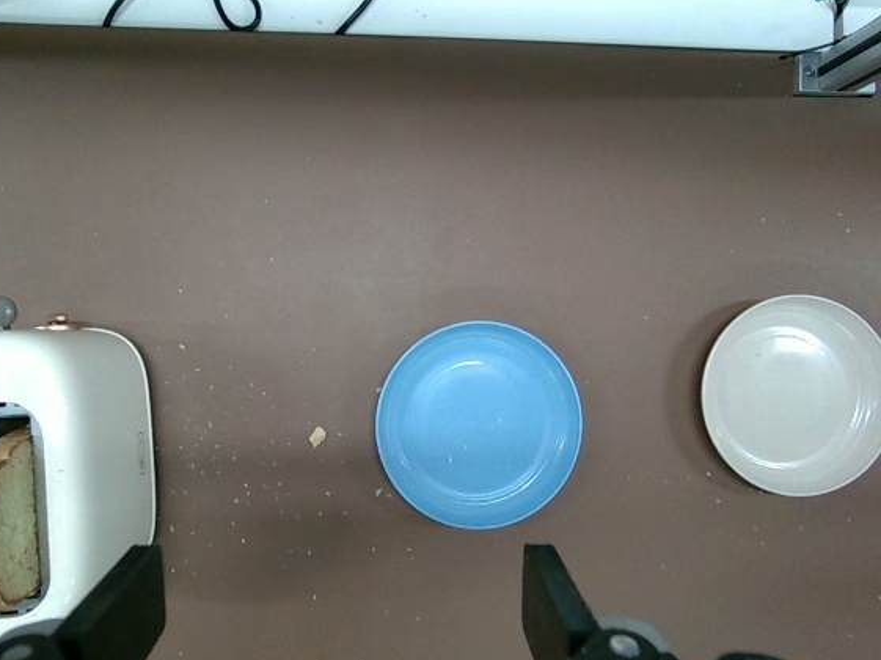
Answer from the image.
- the depth at the white toaster near <66, 379>, in millimeters? Answer in a sentence.
- The white toaster near <66, 379> appears at a camera distance of 437 mm.
- For this image, determine the depth of the blue plate near <478, 418>. Give it in millimeters. Answer in a sentence.
- The distance between the lens and the blue plate near <478, 418> is 595 mm.
- Before I pick it up, is the blue plate near <478, 418> wider than 300 mm? Write 1 for yes and 0 for no.
- 0
- dist the blue plate near <478, 418> to the white toaster near <66, 379>, in millimeters? Answer in a sentence.
- The real-world distance between the blue plate near <478, 418> and the white toaster near <66, 379> is approximately 361 mm.
